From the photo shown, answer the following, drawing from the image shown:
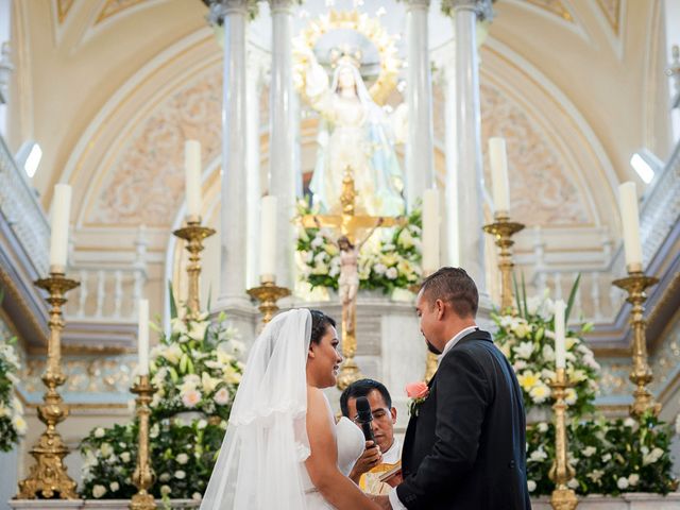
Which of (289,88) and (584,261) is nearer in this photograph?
(289,88)

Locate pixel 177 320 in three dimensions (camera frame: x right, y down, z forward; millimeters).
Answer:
(-1010, 407, 7918)

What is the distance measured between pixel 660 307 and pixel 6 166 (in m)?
6.09

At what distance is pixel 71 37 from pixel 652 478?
954 cm

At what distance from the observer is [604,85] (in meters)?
14.4

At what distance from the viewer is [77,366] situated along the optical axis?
44.8 ft

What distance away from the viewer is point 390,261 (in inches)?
370

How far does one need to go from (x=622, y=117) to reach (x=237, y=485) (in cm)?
1080

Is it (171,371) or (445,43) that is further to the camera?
(445,43)

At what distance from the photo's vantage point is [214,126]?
14969mm

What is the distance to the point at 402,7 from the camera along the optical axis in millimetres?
12320

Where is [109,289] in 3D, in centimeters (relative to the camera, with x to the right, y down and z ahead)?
(-256, 38, 1416)

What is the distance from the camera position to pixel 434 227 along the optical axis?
7.85 m

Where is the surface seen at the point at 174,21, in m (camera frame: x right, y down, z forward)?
(-1.93, -2.72, 14.82)

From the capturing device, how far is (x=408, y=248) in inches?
377

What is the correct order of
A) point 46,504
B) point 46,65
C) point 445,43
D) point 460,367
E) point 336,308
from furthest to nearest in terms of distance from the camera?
point 46,65, point 445,43, point 336,308, point 46,504, point 460,367

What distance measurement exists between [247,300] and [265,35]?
9.98 ft

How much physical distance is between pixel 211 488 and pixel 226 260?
5617 millimetres

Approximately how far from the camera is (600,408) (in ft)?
44.4

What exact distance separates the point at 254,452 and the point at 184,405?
3.15 m

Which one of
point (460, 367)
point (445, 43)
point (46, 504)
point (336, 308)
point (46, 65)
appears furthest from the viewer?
point (46, 65)

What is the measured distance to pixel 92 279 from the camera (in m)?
14.1

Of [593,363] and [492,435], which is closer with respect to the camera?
[492,435]
